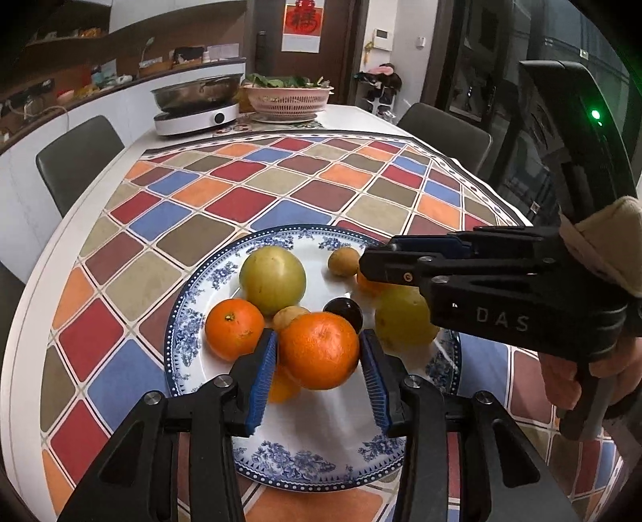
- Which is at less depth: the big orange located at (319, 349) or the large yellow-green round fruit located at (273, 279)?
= big orange
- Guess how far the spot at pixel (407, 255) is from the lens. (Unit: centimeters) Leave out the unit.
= 12.4
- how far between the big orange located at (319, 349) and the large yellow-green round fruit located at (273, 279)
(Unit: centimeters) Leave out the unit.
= 6.9
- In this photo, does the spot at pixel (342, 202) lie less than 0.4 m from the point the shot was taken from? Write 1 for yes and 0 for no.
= 1
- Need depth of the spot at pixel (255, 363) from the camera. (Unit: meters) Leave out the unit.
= 0.090
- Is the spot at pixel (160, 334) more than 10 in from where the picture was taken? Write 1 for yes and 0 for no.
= 0
